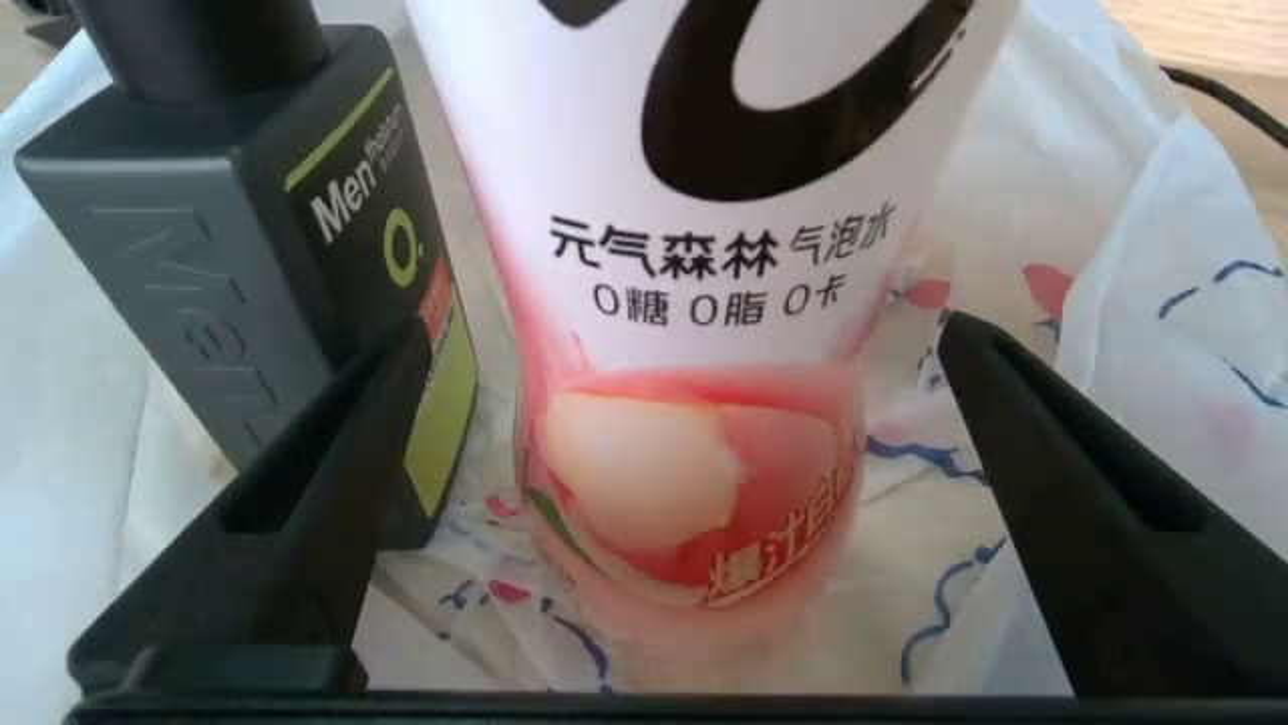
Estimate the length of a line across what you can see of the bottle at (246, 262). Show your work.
True size ≈ 6.0 cm
Endpoints: (109, 298), (435, 213)
Size in pixels = sqrt((435 - 109)^2 + (298 - 213)^2) = 337 px
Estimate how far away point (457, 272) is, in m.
0.199
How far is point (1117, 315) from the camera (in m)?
0.133
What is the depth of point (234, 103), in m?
0.099
